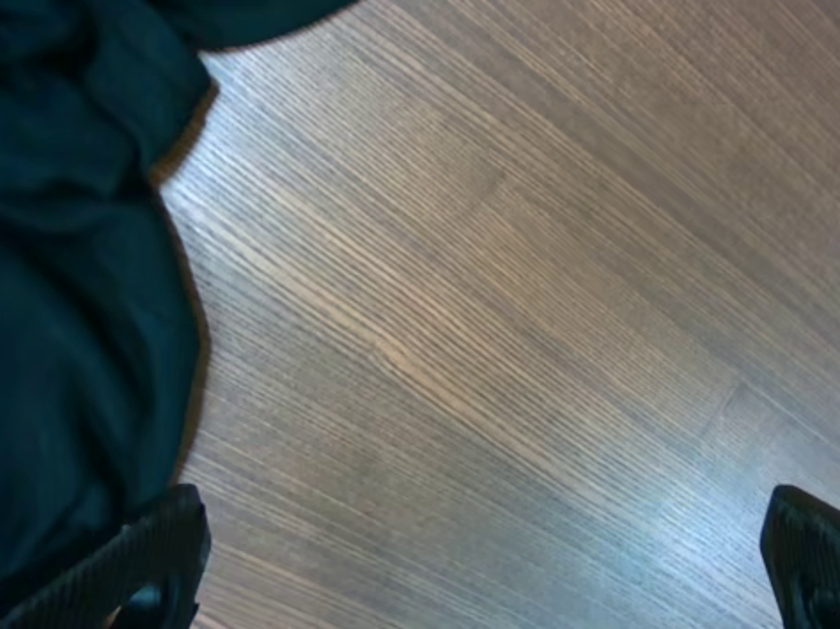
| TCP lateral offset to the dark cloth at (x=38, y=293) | Left 149 millimetres |
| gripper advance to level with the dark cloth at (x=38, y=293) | 101 millimetres |
